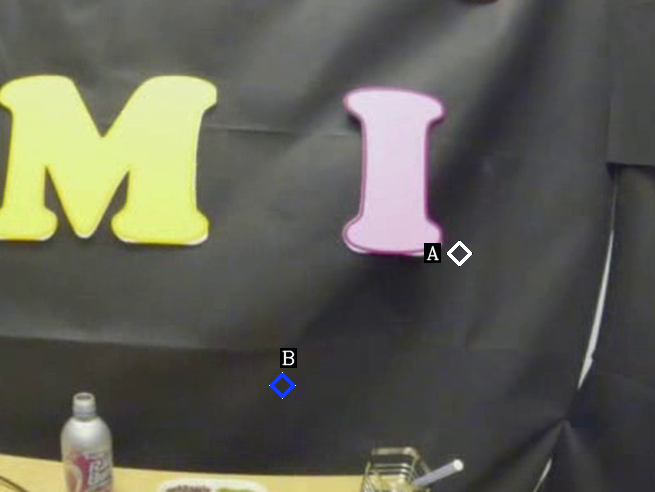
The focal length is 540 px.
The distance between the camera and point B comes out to 33.2 inches.
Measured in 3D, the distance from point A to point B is 15.2 inches.
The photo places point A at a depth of 35.0 inches.
